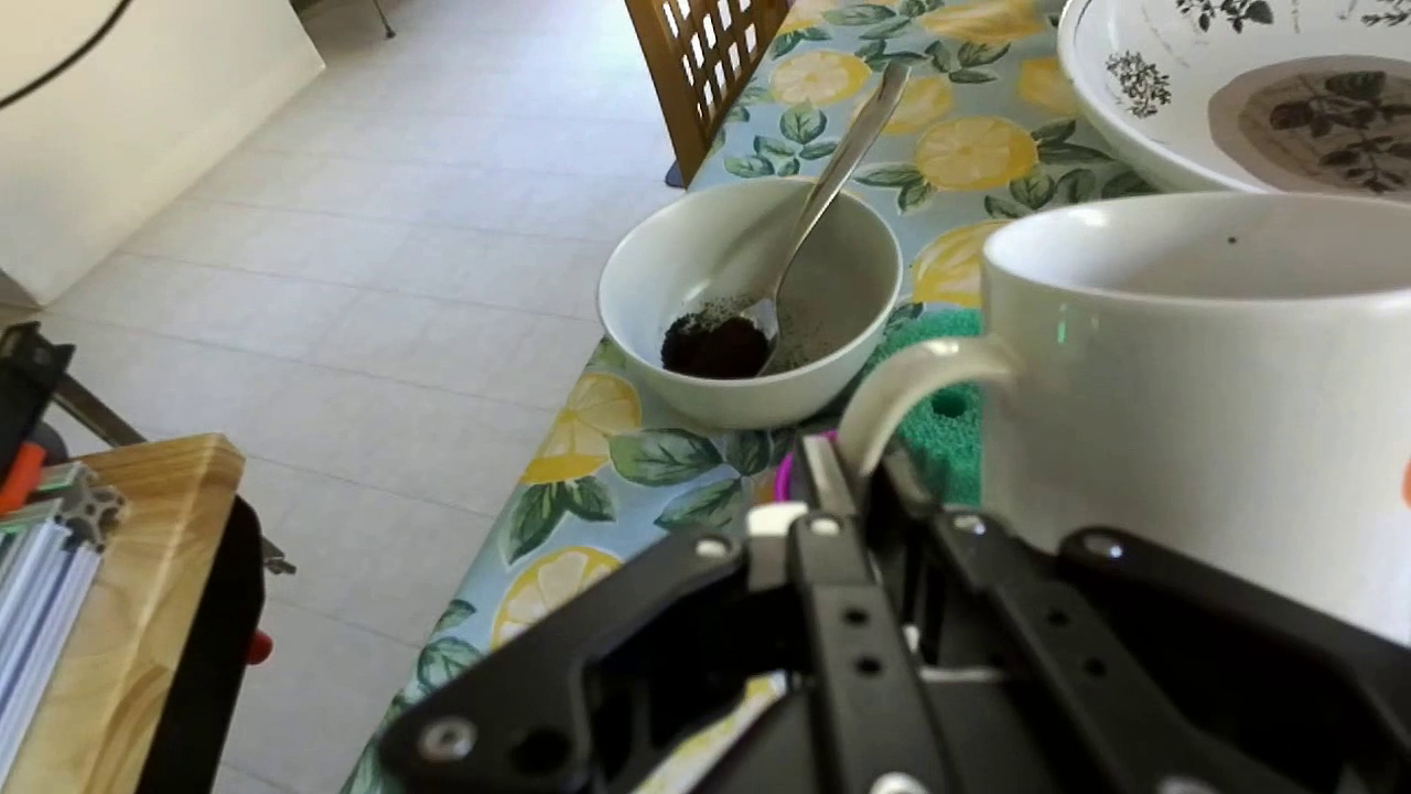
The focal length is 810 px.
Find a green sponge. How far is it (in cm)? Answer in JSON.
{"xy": [938, 433], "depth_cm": 34.3}
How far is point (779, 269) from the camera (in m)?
0.417
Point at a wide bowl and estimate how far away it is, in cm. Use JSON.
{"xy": [688, 260], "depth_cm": 43.8}
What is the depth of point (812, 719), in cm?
8.5
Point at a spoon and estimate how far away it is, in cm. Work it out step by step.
Location: (762, 312)
Opposite edges: (758, 328), (888, 63)
Size in the image = sqrt((888 - 758)^2 + (328 - 63)^2) = 295 px
Physical size ≈ 16.0 cm
Distance from the camera = focal length * physical size / size in the image = 810 * 16.0 / 295 = 43.9 cm
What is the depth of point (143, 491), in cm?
44.0
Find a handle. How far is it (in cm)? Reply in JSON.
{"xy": [943, 362], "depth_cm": 14.5}
